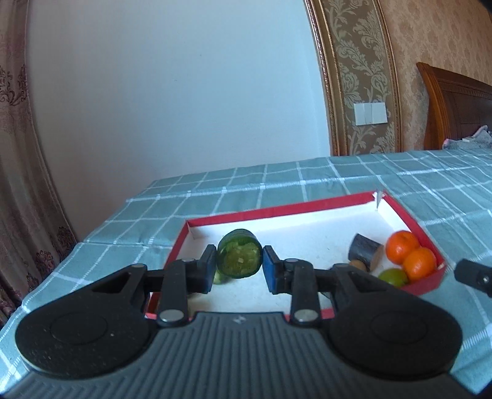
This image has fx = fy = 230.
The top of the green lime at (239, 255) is 11.8 cm above the bed.
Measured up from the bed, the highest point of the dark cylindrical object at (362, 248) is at 3.5 cm.
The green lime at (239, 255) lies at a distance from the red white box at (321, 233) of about 21.3 cm.
